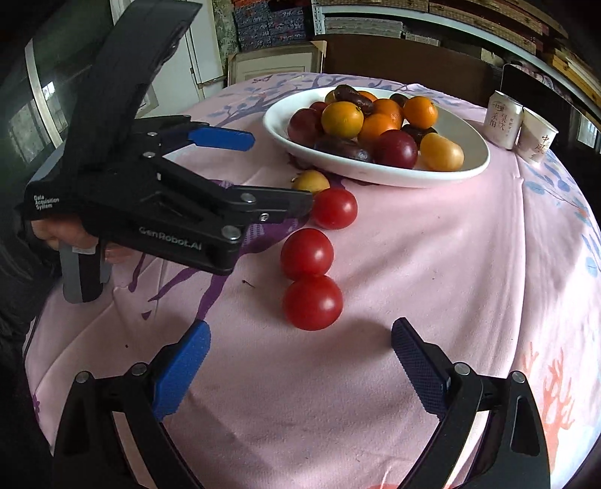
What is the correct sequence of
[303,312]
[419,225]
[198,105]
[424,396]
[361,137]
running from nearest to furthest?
1. [424,396]
2. [303,312]
3. [419,225]
4. [361,137]
5. [198,105]

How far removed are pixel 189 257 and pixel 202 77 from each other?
1.552 metres

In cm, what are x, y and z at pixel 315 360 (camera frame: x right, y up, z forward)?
(0.8, -5.8, 10.7)

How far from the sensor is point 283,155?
0.228 m

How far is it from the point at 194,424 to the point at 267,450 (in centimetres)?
4.1

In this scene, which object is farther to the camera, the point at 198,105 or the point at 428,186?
the point at 198,105

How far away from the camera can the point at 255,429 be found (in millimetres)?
83

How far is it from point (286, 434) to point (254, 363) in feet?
0.137

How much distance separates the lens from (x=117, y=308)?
0.133 metres

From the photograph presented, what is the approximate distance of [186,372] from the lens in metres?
0.080

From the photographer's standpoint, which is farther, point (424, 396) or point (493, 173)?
point (493, 173)

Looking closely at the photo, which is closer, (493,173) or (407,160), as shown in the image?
(407,160)

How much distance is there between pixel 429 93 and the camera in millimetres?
385

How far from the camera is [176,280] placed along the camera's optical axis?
147 millimetres

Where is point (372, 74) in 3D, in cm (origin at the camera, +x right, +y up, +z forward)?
(34.4, 83.2, 86.5)

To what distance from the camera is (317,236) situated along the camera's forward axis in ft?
0.408

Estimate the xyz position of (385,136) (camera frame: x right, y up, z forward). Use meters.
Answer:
(0.067, 0.086, 0.162)

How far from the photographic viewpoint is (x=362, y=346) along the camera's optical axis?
0.109 m

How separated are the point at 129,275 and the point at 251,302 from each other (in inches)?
4.61

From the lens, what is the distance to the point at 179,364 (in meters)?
0.075

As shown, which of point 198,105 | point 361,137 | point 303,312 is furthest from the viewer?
point 198,105

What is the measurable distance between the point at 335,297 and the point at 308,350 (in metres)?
0.032

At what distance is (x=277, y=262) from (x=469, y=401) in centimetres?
12.9
